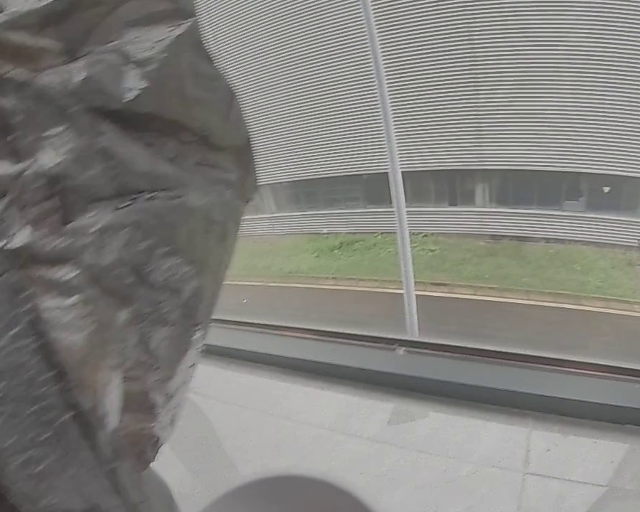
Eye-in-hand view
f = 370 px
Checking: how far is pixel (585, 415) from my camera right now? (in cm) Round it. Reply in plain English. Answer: Its depth is about 50 cm.
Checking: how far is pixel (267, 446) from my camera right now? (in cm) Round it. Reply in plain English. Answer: Its depth is about 61 cm.
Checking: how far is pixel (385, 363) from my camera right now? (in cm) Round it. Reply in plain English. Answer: Its depth is about 68 cm.
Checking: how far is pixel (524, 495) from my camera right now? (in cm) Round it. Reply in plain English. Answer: Its depth is about 42 cm.
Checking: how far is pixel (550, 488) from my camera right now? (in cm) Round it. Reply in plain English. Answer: Its depth is about 42 cm.
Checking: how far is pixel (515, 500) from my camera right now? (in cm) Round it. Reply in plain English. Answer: Its depth is about 42 cm.
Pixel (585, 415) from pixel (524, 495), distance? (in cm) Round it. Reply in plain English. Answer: About 19 cm, straight-line.
